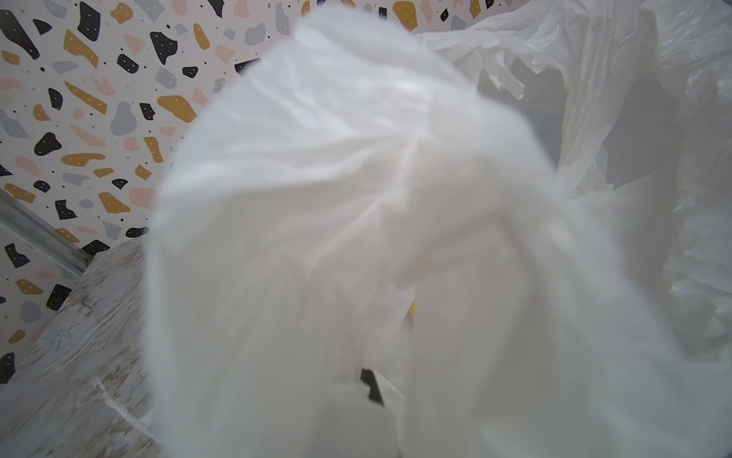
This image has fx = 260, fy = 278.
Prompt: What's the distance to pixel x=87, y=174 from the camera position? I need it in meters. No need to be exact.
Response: About 0.51 m from the camera.

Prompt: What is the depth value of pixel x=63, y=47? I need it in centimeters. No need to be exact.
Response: 41 cm from the camera.

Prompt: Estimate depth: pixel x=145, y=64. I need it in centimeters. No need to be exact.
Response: The camera is 46 cm from pixel x=145, y=64.

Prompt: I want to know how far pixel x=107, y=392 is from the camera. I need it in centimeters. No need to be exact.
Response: It's roughly 31 cm from the lens.

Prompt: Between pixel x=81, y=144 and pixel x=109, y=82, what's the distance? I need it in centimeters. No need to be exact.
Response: Somewhere around 13 cm.

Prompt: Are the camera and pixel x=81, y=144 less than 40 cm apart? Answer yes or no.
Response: No.

